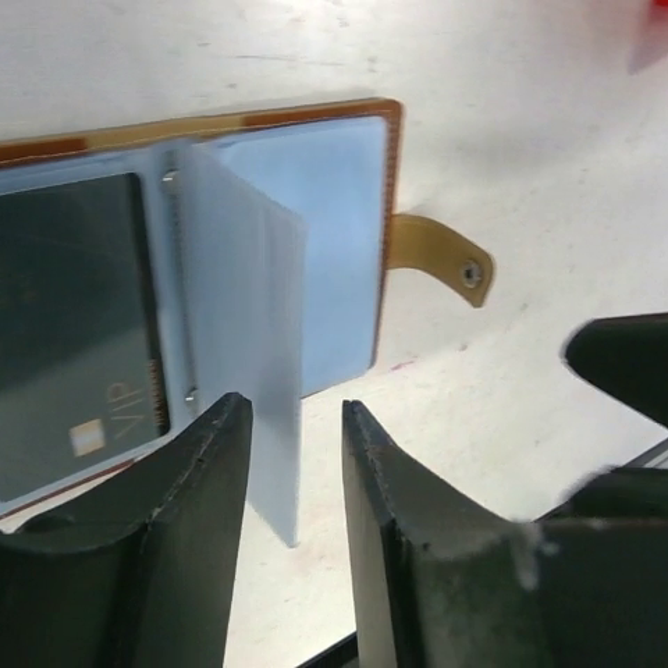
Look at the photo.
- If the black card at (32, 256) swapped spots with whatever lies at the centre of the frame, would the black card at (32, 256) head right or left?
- right
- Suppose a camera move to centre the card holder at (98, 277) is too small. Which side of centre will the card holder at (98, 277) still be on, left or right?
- left
